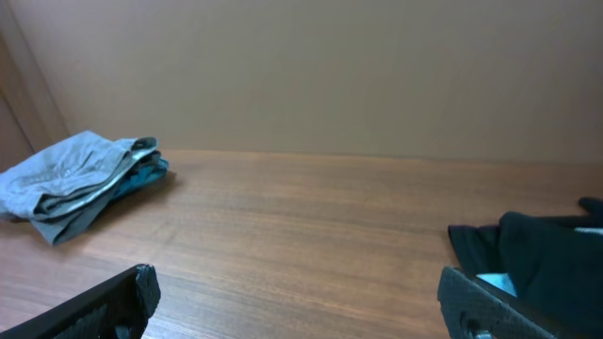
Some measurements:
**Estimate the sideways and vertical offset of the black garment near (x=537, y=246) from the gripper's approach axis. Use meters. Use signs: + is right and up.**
0.266, -0.149

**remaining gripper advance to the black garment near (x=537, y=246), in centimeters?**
20.3

